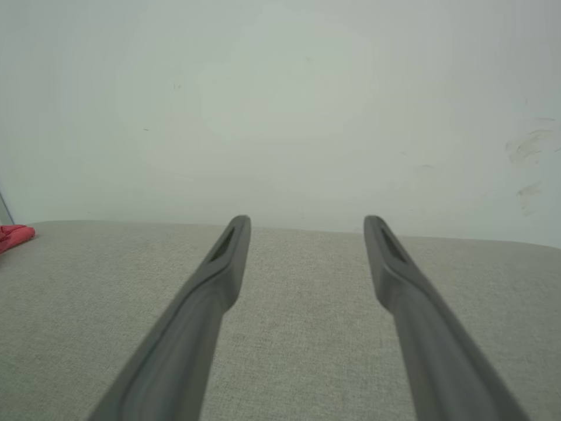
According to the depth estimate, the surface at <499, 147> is 52.3 cm from the camera.
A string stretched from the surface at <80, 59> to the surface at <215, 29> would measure 35.3 cm.
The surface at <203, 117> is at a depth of 66.2 cm.
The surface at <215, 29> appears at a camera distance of 58.3 cm.
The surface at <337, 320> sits 28.8 cm from the camera.
